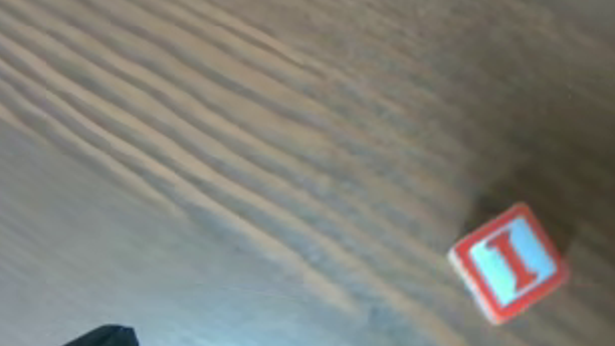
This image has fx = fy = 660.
Operator: Can you tell how far the spot at pixel <53, 252> is from the camera?
Robot: about 27.3 cm
Operator: What's the camera depth reading for the spot at pixel <9, 174>?
Robot: about 28.1 cm
Operator: How far into the scene is the spot at pixel <171, 27>, counting from the camera?
Robot: about 28.0 cm
Operator: Depth estimate for the spot at pixel <396, 75>, please.
Robot: about 26.1 cm
Operator: what is distance of the spot at pixel <147, 55> to the camera
Robot: about 28.0 cm
Operator: distance from the spot at pixel <53, 252> to the spot at pixel <396, 75>?
Robot: about 14.8 cm
Operator: Q: distance between the spot at pixel <171, 27> and the spot at pixel <509, 5>?
Robot: about 14.0 cm
